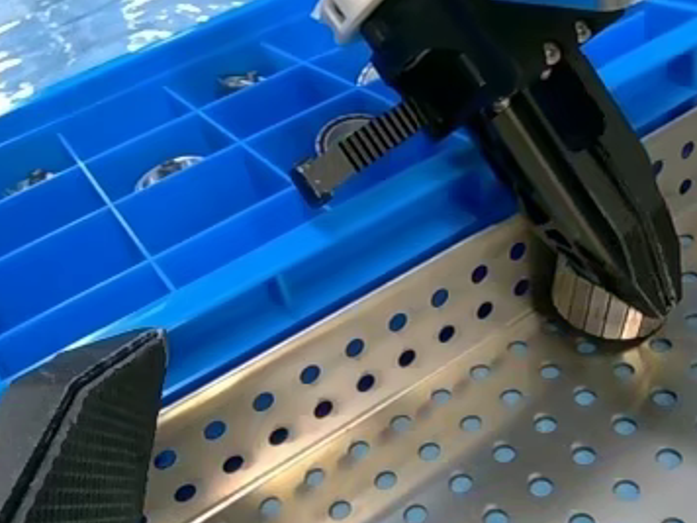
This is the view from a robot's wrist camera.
Can you tell me which is farther away, the spot at (333, 85) or the spot at (576, 20)?
Answer: spot at (333, 85)
The spot at (476, 371) is how far from the spot at (190, 290) (inches)? Number only.
Answer: 3.6
Compared to the spot at (190, 290), how much farther from the lens is the spot at (609, 71) (inches)? Number only.
Answer: 1.8
